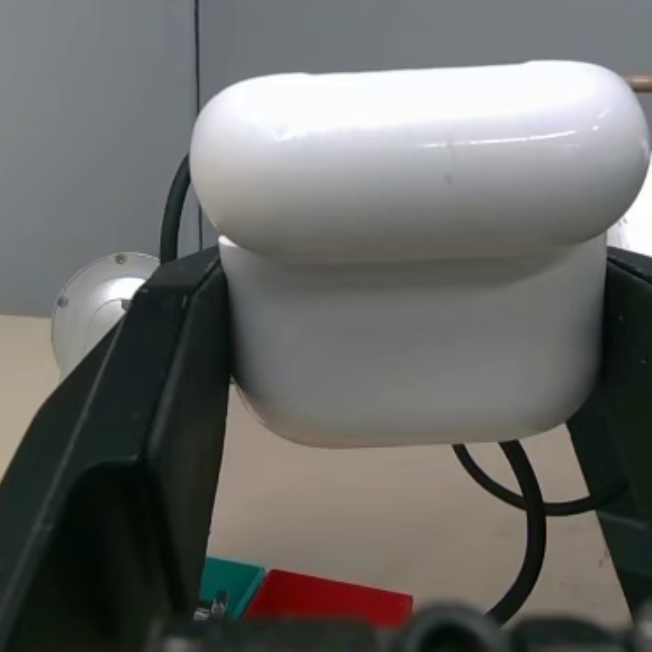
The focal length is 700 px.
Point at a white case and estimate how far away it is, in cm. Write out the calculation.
Pixel: (416, 256)
Opposite edges: (224, 266), (605, 247)
Size in the image = sqrt((605 - 224)^2 + (266 - 247)^2) = 381 px
Real size: about 4.6 cm
Distance = focal length * real size / size in the image = 700 * 4.6 / 381 = 8.5 cm
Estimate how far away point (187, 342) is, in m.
0.073
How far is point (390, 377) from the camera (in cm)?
8.8
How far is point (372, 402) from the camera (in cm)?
8.9
